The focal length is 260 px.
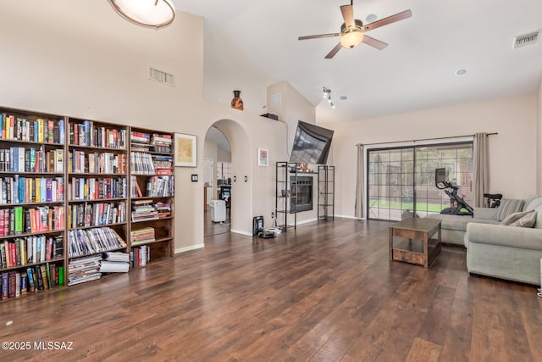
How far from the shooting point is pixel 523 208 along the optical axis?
4.29 metres

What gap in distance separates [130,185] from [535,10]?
5813 mm

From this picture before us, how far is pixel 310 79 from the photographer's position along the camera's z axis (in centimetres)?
579

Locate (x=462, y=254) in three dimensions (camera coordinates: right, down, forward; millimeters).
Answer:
(3001, 1153, 4004)

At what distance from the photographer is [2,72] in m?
2.57

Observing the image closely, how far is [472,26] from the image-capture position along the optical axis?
3764mm

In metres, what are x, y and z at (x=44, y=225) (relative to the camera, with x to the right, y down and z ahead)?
(-2.40, 0.47, 2.71)

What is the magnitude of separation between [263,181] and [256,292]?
326 centimetres

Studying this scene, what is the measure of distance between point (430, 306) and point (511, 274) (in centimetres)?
132

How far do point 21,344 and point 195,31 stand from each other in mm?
4365

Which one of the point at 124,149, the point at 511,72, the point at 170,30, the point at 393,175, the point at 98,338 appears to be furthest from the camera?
the point at 393,175

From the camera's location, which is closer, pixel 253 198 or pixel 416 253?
pixel 416 253

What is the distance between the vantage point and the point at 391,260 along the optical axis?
12.0ft

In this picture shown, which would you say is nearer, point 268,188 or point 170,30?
point 170,30

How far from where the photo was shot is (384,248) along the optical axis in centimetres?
432

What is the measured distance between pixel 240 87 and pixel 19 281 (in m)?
5.40

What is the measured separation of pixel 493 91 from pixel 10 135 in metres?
7.97

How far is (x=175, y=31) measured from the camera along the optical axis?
3975 mm

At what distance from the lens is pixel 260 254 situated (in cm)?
398

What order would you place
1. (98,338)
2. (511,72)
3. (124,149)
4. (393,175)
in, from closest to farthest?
(98,338) → (124,149) → (511,72) → (393,175)

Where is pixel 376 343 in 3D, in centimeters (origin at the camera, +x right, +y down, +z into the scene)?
(75, 116, 183)

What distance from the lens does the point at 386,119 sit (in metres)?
7.17

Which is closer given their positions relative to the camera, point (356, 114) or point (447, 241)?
point (447, 241)
